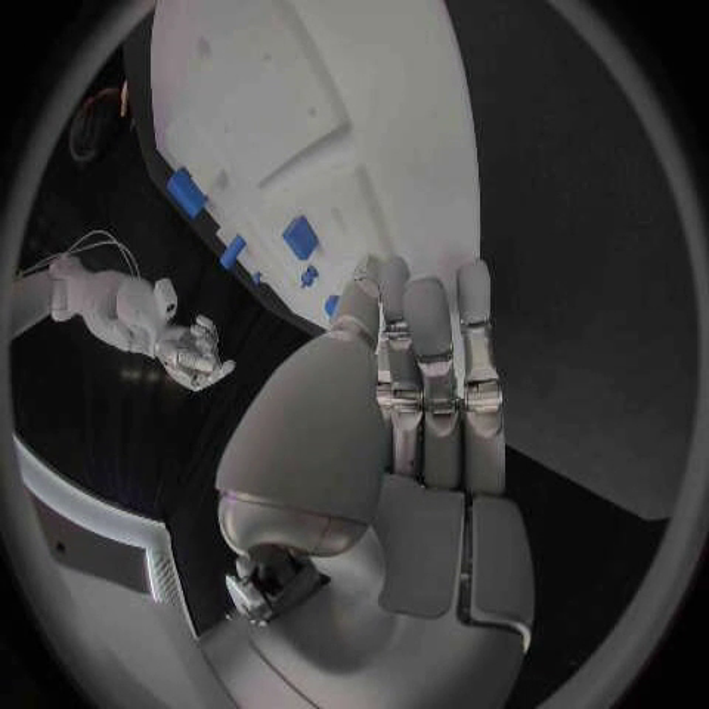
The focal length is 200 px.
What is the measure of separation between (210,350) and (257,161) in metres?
0.272

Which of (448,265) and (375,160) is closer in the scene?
(375,160)

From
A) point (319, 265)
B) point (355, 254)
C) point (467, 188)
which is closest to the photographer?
point (467, 188)

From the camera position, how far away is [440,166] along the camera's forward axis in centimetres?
6.4

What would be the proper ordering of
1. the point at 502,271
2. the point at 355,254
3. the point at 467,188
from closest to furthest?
the point at 467,188, the point at 502,271, the point at 355,254

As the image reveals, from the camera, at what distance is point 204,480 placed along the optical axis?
3.438 ft

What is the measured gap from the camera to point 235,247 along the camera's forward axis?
0.693ft

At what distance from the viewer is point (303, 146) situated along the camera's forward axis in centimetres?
7.8

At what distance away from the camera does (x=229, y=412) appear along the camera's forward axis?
120.2 centimetres

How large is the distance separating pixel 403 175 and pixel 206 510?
1610mm

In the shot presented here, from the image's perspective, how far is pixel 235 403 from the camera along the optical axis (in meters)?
1.214

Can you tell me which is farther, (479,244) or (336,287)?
(336,287)

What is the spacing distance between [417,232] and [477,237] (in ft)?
0.106

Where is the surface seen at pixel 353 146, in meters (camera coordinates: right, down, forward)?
(-0.002, -0.080, 0.075)

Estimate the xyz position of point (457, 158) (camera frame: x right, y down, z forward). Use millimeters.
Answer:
(39, -62, 58)

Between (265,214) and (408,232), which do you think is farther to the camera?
(265,214)

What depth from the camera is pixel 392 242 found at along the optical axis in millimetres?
112

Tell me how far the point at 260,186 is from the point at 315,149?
8.0 cm

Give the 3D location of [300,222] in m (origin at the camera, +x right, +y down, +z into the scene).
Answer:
(-0.040, -0.074, 0.124)

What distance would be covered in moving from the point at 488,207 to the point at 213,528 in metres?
1.548

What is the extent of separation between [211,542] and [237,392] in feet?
2.745

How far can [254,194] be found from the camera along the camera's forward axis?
145 mm

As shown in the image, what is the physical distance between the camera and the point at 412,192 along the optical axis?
81mm
